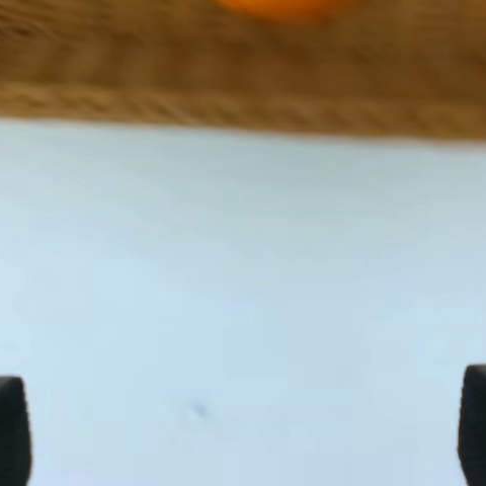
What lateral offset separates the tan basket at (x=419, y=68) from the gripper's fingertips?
right: 7.6cm
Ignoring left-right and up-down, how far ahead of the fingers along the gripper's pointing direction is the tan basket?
around 15.7cm
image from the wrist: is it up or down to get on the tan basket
up
